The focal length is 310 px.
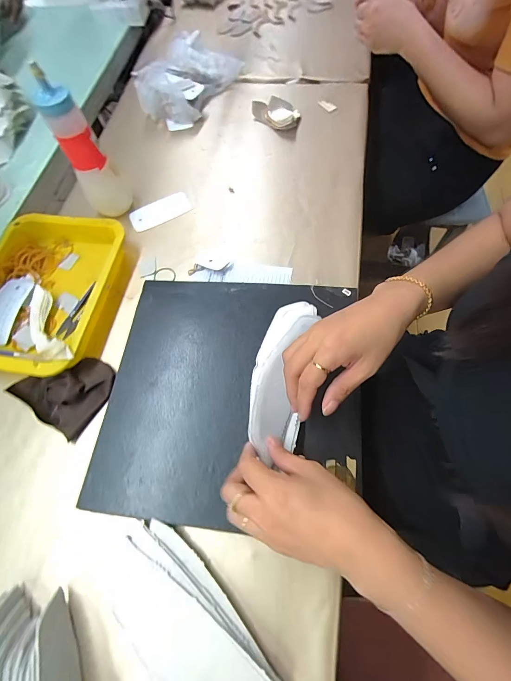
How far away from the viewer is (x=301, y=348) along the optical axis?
299 mm

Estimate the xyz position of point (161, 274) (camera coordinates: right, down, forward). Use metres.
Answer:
(-0.148, -0.103, 0.486)

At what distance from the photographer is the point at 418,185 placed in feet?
2.19

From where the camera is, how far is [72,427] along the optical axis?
389 mm

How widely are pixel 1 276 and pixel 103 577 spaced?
0.44 m

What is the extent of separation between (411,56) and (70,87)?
869mm

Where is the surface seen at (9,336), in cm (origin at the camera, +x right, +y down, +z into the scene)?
(-35.3, -0.6, 44.5)

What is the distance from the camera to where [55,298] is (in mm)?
484

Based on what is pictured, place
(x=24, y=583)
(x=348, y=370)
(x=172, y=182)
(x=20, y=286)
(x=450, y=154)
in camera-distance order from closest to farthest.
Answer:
(x=348, y=370)
(x=24, y=583)
(x=20, y=286)
(x=172, y=182)
(x=450, y=154)

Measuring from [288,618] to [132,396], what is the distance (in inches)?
11.32

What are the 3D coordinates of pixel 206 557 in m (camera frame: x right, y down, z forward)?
(-0.051, 0.228, 0.327)

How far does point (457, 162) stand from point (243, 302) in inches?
22.58

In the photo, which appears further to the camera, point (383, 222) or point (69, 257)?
point (383, 222)

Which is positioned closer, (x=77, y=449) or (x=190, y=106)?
(x=77, y=449)

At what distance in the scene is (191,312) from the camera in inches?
16.90

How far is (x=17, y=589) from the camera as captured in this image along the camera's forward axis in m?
0.32

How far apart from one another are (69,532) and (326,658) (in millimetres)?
294

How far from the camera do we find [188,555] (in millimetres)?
322

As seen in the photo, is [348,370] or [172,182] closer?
[348,370]

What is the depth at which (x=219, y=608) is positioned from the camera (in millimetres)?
299

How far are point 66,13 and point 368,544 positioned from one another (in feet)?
3.73

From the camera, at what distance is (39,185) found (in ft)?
1.88

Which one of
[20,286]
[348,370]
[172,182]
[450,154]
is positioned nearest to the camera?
[348,370]
